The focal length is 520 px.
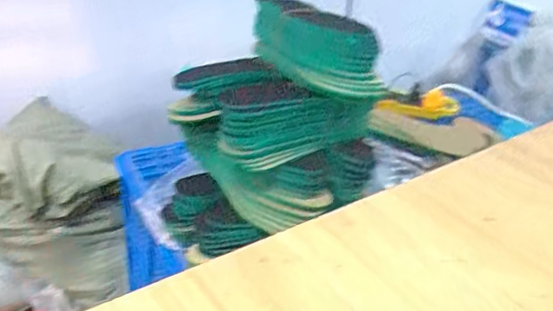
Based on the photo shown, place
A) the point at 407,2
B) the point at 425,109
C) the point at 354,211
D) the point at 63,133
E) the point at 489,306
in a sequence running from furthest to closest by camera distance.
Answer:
1. the point at 407,2
2. the point at 63,133
3. the point at 425,109
4. the point at 354,211
5. the point at 489,306

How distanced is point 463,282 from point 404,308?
0.081 meters

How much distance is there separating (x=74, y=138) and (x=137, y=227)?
35.9cm

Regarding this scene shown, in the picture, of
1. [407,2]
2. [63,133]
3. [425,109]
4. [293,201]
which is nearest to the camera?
[293,201]

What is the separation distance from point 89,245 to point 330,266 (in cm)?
97.1

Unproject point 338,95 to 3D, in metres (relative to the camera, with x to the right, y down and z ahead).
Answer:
(0.088, -0.086, 0.733)

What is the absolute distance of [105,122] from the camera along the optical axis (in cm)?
202.9

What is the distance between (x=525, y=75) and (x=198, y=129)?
122.4cm

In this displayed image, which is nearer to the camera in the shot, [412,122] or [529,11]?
[412,122]

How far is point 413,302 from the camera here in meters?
0.491

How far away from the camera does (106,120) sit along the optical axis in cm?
202.4

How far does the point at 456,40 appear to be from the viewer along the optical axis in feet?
6.467

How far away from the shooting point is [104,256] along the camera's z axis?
1343 millimetres

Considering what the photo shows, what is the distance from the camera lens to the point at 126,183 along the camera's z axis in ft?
3.828

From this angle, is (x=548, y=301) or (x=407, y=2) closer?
(x=548, y=301)

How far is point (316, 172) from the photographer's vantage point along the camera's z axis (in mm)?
757

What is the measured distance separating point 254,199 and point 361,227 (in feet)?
0.773

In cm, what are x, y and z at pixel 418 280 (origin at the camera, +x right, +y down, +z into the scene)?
(14.3, 12.5, 51.8)

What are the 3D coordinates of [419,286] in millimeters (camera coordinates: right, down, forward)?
(142, 130, 511)

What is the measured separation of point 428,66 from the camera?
6.476 feet

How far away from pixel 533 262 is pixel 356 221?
0.191 meters

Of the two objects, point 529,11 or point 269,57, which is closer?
point 269,57

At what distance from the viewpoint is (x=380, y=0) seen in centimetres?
179.9
